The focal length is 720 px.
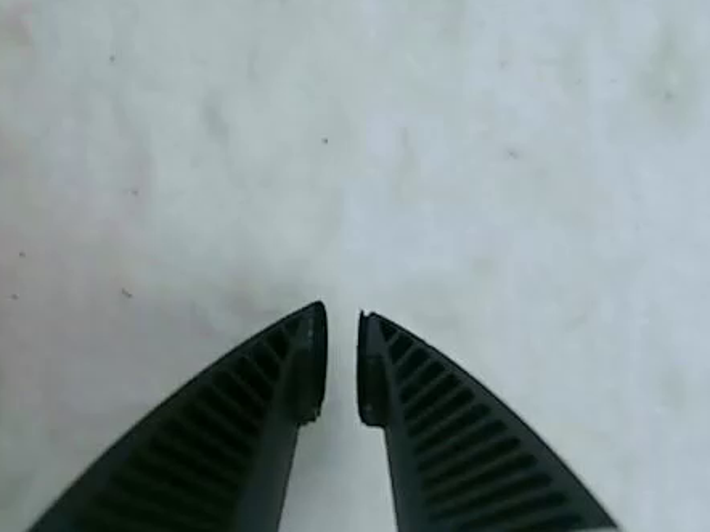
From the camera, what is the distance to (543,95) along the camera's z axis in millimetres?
192

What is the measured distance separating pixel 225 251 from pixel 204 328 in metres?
0.020

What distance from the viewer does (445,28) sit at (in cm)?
19.1

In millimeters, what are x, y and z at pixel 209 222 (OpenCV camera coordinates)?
(-36, -11, 183)

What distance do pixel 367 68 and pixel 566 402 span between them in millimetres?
101

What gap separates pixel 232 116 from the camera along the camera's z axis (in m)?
0.187

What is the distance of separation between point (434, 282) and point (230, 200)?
5.6 centimetres

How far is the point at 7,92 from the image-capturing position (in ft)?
0.609

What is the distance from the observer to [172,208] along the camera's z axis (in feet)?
0.604

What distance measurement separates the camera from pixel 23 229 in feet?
0.598

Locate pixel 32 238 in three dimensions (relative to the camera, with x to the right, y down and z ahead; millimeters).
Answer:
(-79, -7, 182)

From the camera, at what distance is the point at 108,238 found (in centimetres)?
18.3

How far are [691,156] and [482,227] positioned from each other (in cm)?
6.1

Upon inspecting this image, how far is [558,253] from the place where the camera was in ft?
0.618

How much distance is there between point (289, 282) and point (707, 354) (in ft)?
0.364

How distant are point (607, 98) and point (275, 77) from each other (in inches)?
3.50

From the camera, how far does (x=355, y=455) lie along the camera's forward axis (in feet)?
0.589

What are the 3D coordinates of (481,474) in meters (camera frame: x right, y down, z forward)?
(0.017, 0.028, 0.096)
